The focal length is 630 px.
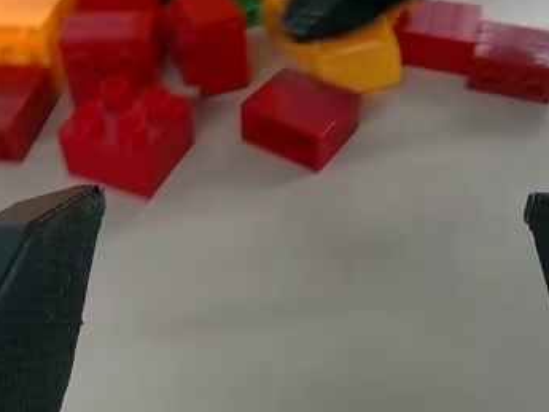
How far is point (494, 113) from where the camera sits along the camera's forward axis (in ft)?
0.759

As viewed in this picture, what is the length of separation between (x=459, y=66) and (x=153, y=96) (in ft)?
0.393

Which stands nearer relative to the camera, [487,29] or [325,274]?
[325,274]

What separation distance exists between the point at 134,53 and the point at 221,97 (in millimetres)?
40

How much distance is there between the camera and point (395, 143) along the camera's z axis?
22.1cm

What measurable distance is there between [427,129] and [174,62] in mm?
101

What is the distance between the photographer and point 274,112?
210mm

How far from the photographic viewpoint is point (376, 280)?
7.11 inches

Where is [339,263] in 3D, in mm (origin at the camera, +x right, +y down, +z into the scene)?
(19, 17, 186)

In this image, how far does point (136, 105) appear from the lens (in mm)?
208

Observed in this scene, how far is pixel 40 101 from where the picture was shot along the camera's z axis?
224mm

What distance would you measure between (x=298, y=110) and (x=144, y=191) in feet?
0.189

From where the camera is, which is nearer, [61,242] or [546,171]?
[61,242]

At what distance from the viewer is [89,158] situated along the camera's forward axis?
0.203m

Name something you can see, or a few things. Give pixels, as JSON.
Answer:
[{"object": "green block", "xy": [247, 2]}]

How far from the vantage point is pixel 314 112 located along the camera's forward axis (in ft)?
0.686

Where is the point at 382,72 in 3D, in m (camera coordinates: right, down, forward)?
(0.038, -0.048, 0.222)

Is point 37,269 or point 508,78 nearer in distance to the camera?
point 37,269
